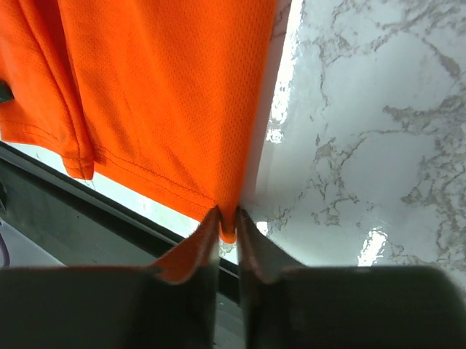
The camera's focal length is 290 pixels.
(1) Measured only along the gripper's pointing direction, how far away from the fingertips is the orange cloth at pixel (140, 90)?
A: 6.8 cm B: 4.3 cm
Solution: B
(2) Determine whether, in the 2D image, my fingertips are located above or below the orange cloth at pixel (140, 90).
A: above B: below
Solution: B
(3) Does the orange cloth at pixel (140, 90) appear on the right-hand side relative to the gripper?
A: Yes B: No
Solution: B
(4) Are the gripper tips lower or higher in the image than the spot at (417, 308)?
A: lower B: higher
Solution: B
